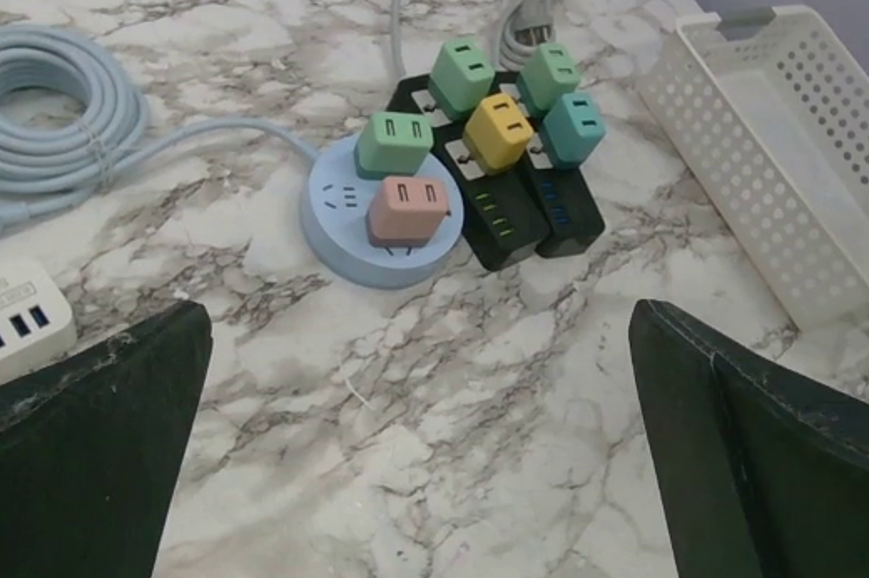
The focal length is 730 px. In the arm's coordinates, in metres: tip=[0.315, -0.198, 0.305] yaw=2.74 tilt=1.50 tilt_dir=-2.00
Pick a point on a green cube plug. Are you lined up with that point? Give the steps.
Green cube plug: at (395, 142)
Spot straight below the gripper: (245, 572)
Error right in the picture ~ 0.043 m
Error up in the picture ~ 0.238 m
Picture right, in the arm's axes = (cos(yaw), sin(yaw)) = (cos(2.74), sin(2.74)) = (-0.920, 0.391)
Picture up, in the arm's axes = (-sin(yaw), cos(yaw)) = (-0.391, -0.920)
Move = error right * picture right + error up * picture up = 0.043 * (-0.920, 0.391) + 0.238 * (-0.391, -0.920) = (-0.133, -0.202) m
Goal = tip + move = (0.315, -0.198) + (-0.133, -0.202) = (0.182, -0.400) m
Length of the move = sqrt((-0.133)**2 + (-0.202)**2) = 0.242 m
Lined up (within 0.02 m)? 0.242 >= 0.02, so no
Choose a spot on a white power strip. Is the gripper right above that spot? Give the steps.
White power strip: at (0, 314)
Spot straight below the gripper: (245, 572)
Error right in the picture ~ -0.142 m
Error up in the picture ~ 0.105 m
Picture right, in the arm's axes = (cos(yaw), sin(yaw)) = (cos(2.74), sin(2.74)) = (-0.920, 0.391)
Picture up, in the arm's axes = (-sin(yaw), cos(yaw)) = (-0.391, -0.920)
Move = error right * picture right + error up * picture up = -0.142 * (-0.920, 0.391) + 0.105 * (-0.391, -0.920) = (0.090, -0.152) m
Goal = tip + move = (0.315, -0.198) + (0.090, -0.152) = (0.405, -0.350) m
Length of the move = sqrt(0.090**2 + (-0.152)**2) = 0.177 m
Lined up (within 0.02 m)? 0.177 >= 0.02, so no
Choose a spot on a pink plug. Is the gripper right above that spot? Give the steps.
Pink plug: at (408, 209)
Spot straight below the gripper: (245, 572)
Error right in the picture ~ 0.055 m
Error up in the picture ~ 0.190 m
Picture right, in the arm's axes = (cos(yaw), sin(yaw)) = (cos(2.74), sin(2.74)) = (-0.920, 0.391)
Picture up, in the arm's axes = (-sin(yaw), cos(yaw)) = (-0.391, -0.920)
Move = error right * picture right + error up * picture up = 0.055 * (-0.920, 0.391) + 0.190 * (-0.391, -0.920) = (-0.125, -0.153) m
Goal = tip + move = (0.315, -0.198) + (-0.125, -0.153) = (0.190, -0.351) m
Length of the move = sqrt((-0.125)**2 + (-0.153)**2) = 0.198 m
Lined up (within 0.02 m)? 0.198 >= 0.02, so no
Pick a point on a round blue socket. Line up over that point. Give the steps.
Round blue socket: at (380, 268)
Spot straight below the gripper: (245, 572)
Error right in the picture ~ 0.051 m
Error up in the picture ~ 0.176 m
Picture right, in the arm's axes = (cos(yaw), sin(yaw)) = (cos(2.74), sin(2.74)) = (-0.920, 0.391)
Picture up, in the arm's axes = (-sin(yaw), cos(yaw)) = (-0.391, -0.920)
Move = error right * picture right + error up * picture up = 0.051 * (-0.920, 0.391) + 0.176 * (-0.391, -0.920) = (-0.116, -0.142) m
Goal = tip + move = (0.315, -0.198) + (-0.116, -0.142) = (0.199, -0.340) m
Length of the move = sqrt((-0.116)**2 + (-0.142)**2) = 0.183 m
Already lined up (within 0.02 m)? 0.183 >= 0.02, so no
